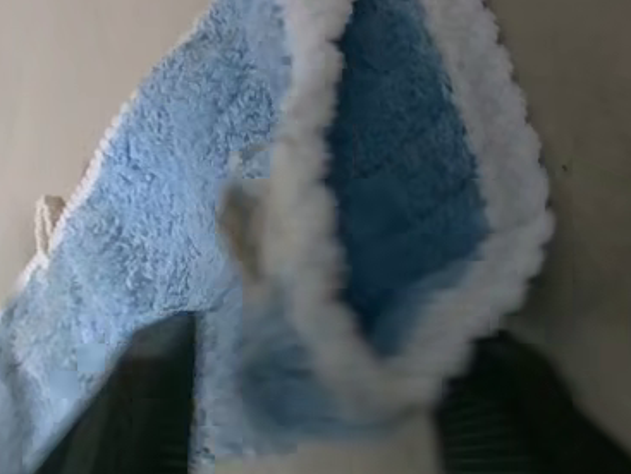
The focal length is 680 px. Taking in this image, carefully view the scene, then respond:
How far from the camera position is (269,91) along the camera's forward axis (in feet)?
0.356

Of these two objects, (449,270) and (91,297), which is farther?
(91,297)

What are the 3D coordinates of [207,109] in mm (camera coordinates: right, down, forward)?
(-21, -24, 129)

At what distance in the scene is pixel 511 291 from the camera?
8.2 cm

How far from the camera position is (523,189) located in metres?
0.084

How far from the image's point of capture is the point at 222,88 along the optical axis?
12.5 cm

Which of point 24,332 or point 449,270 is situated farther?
point 24,332

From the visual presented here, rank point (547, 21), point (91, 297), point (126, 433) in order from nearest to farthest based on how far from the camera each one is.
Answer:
point (126, 433) < point (547, 21) < point (91, 297)

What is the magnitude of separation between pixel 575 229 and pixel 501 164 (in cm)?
1.5

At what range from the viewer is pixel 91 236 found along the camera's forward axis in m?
0.169

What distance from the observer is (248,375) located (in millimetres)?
94

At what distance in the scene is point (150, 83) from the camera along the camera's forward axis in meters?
0.144

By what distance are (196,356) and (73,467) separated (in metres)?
0.020

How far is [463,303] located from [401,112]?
2.6 cm

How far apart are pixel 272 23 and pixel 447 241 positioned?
45mm

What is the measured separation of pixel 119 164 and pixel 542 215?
0.337 feet

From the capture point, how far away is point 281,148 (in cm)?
9.3

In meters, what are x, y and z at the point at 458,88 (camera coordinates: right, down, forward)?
(0.017, -0.018, 0.086)

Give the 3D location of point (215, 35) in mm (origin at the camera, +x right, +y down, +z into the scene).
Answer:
(-19, -38, 126)

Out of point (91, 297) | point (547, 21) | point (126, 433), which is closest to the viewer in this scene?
point (126, 433)

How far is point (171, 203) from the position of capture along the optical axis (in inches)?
5.57
